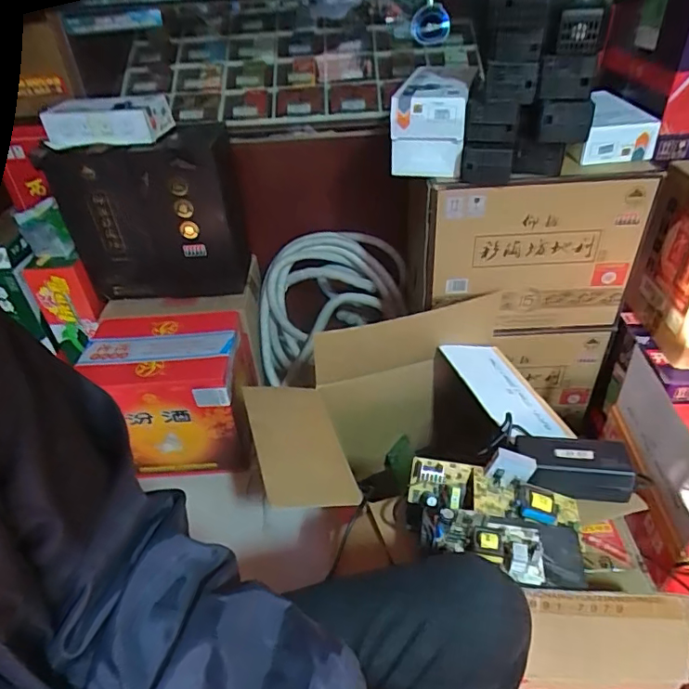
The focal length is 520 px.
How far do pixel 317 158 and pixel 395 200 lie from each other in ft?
0.707

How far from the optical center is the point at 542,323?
40.52 inches

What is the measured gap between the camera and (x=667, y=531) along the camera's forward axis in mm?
738

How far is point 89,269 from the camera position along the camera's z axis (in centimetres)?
116.2

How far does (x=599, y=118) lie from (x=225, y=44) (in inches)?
33.77

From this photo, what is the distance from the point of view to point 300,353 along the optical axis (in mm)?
1350

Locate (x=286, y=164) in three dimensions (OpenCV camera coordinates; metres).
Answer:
(-0.141, -0.437, 1.258)

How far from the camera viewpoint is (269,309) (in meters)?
1.287

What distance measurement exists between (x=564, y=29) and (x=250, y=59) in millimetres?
733

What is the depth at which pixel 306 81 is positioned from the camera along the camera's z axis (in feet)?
3.706

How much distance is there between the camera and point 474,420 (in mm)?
1026

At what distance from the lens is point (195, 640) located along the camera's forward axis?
0.270 metres

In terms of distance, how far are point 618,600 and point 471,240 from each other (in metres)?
0.586

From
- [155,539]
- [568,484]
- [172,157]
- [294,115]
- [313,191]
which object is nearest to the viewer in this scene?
[155,539]

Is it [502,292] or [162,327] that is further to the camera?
[162,327]

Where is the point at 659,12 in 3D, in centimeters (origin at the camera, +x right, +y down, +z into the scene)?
(55.0, -57.9, 90.2)

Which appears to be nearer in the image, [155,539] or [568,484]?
[155,539]

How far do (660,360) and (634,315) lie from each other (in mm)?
120

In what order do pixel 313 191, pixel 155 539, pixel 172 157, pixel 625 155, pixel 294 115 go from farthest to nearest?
pixel 313 191
pixel 294 115
pixel 172 157
pixel 625 155
pixel 155 539

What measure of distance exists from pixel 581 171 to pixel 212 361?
768 millimetres

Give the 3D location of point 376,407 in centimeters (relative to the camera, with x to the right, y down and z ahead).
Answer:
(6.7, 13.0, 107.5)

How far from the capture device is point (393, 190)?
1114mm

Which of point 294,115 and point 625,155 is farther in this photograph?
point 294,115
